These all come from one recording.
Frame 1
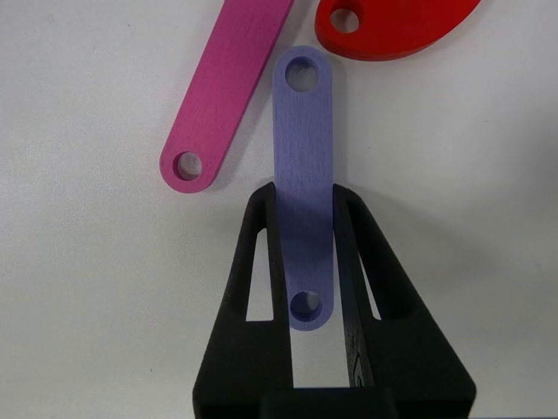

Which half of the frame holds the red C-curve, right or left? Right
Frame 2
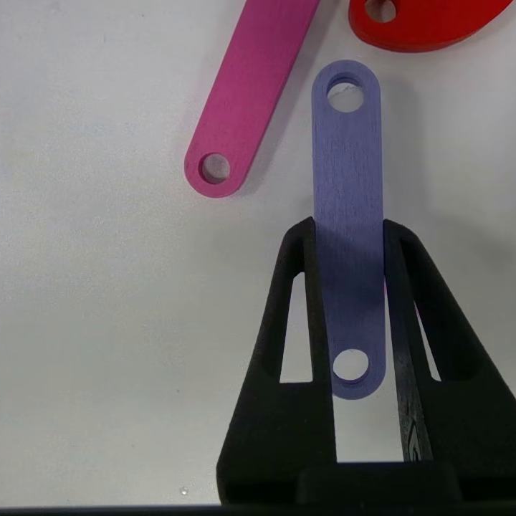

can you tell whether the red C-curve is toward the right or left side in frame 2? Right
